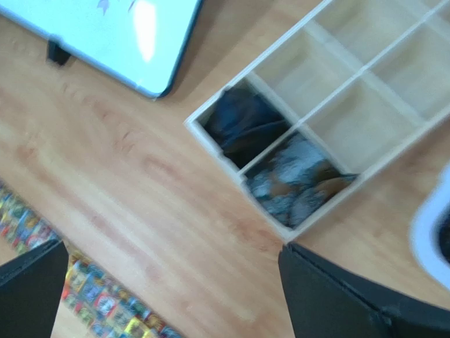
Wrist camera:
Suppose the picture is rotated 270 degrees counterclockwise. Is the wooden compartment box near (378,64) then in the bottom or top half? Bottom.
If the picture stays fixed, which way must the frame move to put the wooden compartment box near (378,64) in the centre, right or left? Right.
